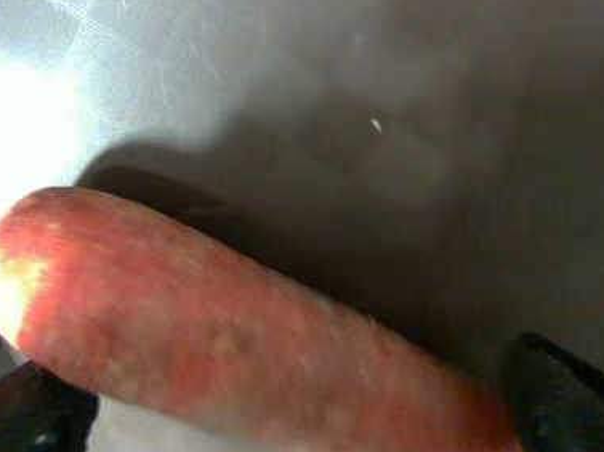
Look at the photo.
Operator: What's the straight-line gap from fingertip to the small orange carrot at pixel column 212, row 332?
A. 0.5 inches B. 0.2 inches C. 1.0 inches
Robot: C
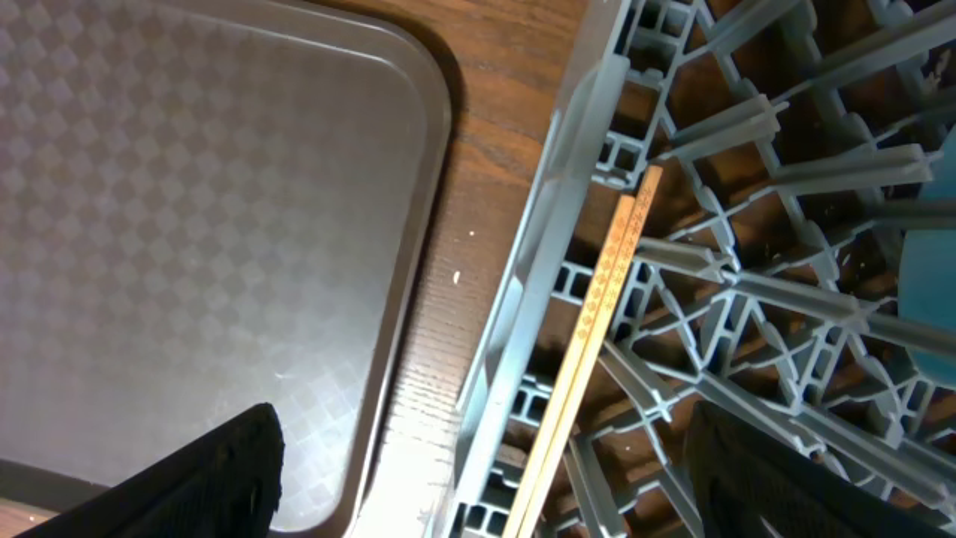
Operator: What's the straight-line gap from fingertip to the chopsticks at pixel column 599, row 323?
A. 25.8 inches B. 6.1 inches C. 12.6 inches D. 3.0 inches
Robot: B
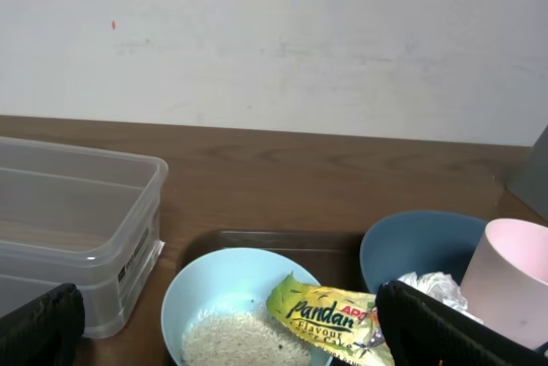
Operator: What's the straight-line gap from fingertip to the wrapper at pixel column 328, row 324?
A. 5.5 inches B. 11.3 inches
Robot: A
